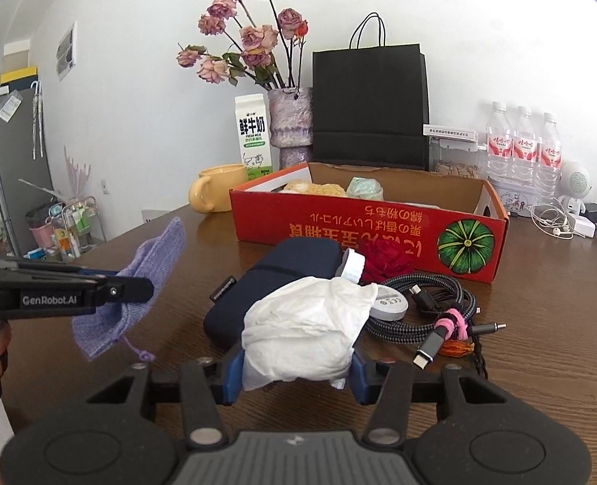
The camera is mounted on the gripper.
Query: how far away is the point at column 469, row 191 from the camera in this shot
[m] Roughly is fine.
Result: I'd say 0.44 meters.
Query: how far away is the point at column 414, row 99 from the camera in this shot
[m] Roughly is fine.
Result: I'd say 0.53 meters.
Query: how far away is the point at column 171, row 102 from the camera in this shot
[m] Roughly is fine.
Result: I'd say 1.00 meters.
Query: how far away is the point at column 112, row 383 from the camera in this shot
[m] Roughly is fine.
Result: I'd say 0.07 meters.
